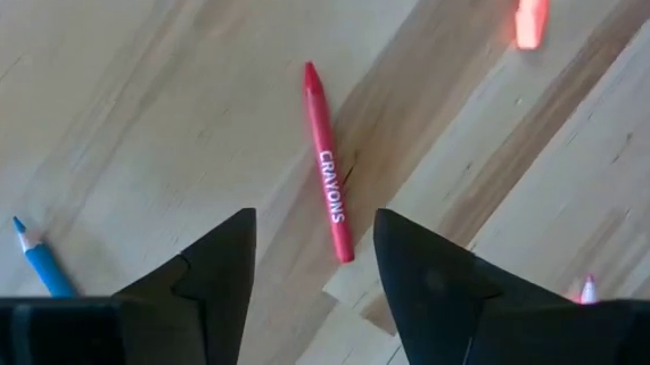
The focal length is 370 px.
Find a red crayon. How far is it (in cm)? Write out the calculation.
Pixel: (314, 96)
Endpoints: (308, 61), (345, 262)
Apparent span = √((345 − 308)² + (262 − 61)²) = 204 px
Real span ≈ 8.9 cm
Depth = focal length × real span ÷ apparent span = 370 × 8.9 ÷ 204 = 16.1 cm
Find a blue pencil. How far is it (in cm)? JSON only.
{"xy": [39, 255], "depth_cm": 15.7}
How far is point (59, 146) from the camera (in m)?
0.152
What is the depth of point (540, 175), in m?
0.169
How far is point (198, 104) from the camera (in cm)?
15.3
